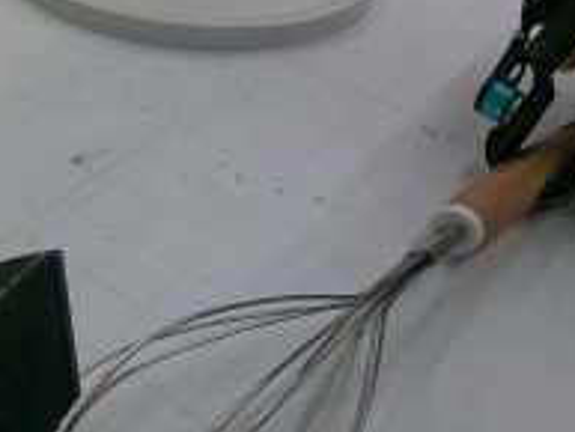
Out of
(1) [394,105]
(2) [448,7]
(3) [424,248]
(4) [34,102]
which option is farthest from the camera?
(2) [448,7]

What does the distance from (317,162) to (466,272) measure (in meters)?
0.07

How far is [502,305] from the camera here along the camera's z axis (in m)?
0.21

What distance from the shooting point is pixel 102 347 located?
18.2 cm

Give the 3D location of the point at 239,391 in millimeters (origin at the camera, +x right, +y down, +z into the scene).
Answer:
(-13, 48, 176)

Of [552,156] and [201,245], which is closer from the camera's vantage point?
[201,245]

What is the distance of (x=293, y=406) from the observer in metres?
0.17

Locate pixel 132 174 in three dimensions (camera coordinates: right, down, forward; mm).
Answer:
(-56, -15, 240)

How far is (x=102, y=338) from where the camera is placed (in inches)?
7.24

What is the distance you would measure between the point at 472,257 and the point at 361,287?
46 millimetres

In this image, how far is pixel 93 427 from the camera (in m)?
0.16

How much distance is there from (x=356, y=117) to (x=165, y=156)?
8.7 centimetres

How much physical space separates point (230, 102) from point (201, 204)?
69mm

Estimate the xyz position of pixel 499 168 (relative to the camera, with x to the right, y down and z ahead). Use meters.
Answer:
(0.078, -0.017, 0.235)

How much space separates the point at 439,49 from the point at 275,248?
0.18 m

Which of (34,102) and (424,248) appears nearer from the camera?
(424,248)

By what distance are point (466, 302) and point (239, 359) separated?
0.257 ft

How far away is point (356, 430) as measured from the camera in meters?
0.17

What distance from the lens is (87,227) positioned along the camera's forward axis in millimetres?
216

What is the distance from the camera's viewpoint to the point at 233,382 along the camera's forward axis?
17.8cm

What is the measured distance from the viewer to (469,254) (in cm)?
22.8

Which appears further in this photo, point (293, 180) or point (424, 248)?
point (293, 180)

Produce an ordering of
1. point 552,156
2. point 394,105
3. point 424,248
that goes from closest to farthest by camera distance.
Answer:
point 424,248
point 552,156
point 394,105
